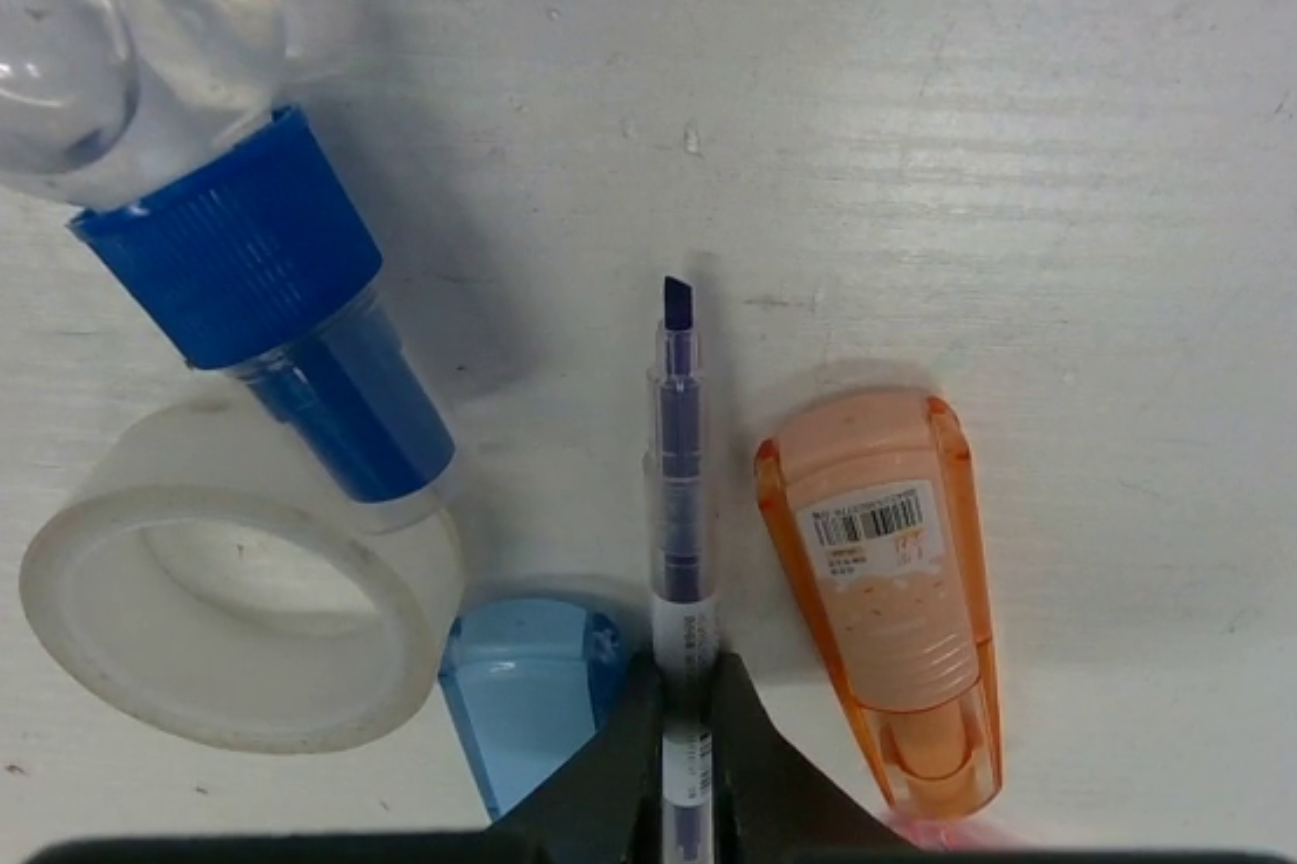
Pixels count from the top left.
Find the true width of the orange highlighter at (862, 474).
(A) 5.4 centimetres (B) 2.5 centimetres
B
the depth at the blue highlighter at (534, 666)?
(A) 28.5 centimetres (B) 13.1 centimetres (C) 62.3 centimetres (D) 136.0 centimetres
B
How far from the camera would you say the pen is?
(A) 13.3 centimetres (B) 23.4 centimetres (C) 41.2 centimetres
A
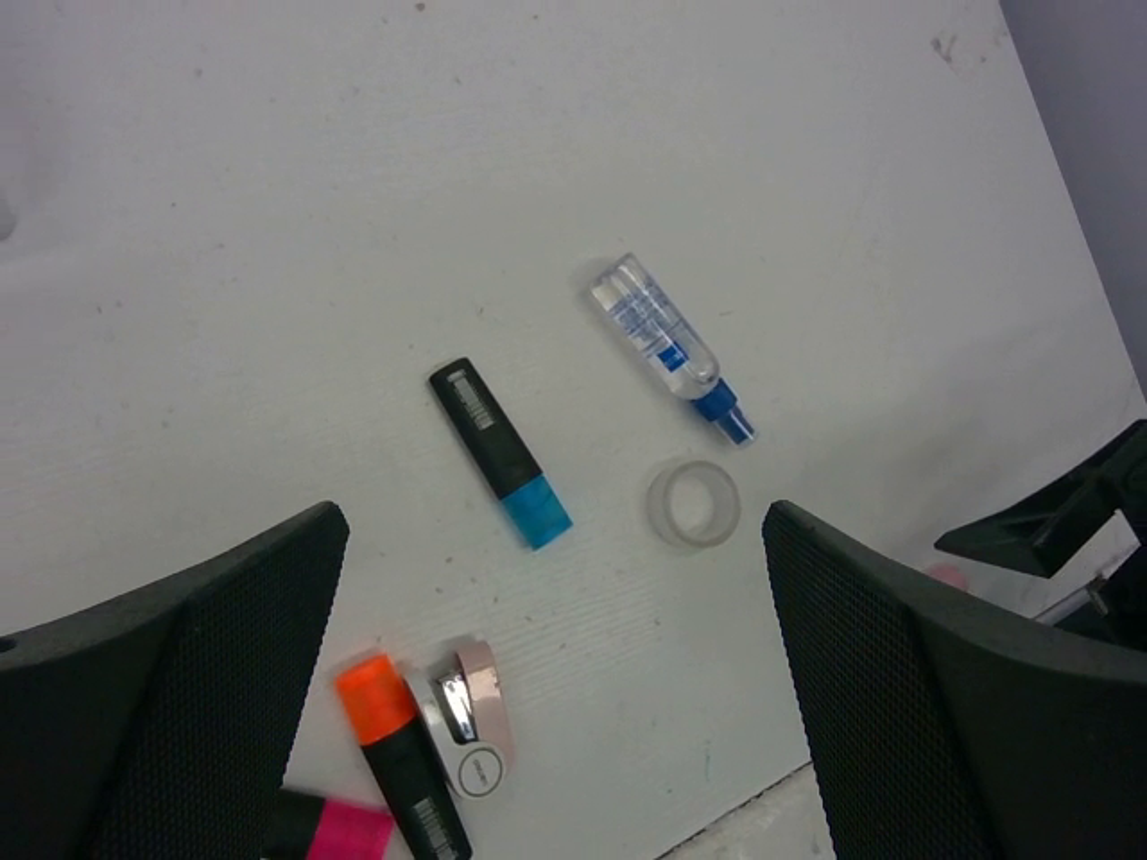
Find the true width of the blue highlighter at (488, 434).
(A) 2.5 centimetres (B) 4.0 centimetres (C) 6.6 centimetres (D) 10.8 centimetres
A
the depth at the blue highlighter at (488, 434)?
(A) 9.9 centimetres (B) 23.3 centimetres (C) 15.2 centimetres (D) 35.7 centimetres
D
How far from the camera would you say the orange highlighter at (380, 706) is?
(A) 59.1 centimetres (B) 31.4 centimetres
B
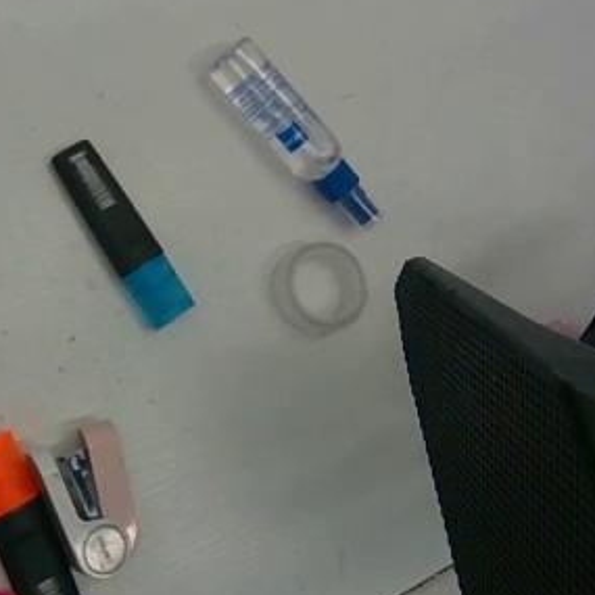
Find the true width of the blue-ended highlighter at (117, 226).
(A) 1.3 centimetres (B) 2.6 centimetres
B
the depth at the blue-ended highlighter at (117, 226)?
(A) 42.1 centimetres (B) 65.6 centimetres (C) 27.0 centimetres
A
How far from the camera would you say the orange-ended highlighter at (5, 491) is?
(A) 58.0 centimetres (B) 36.5 centimetres (C) 23.0 centimetres (D) 92.1 centimetres
B
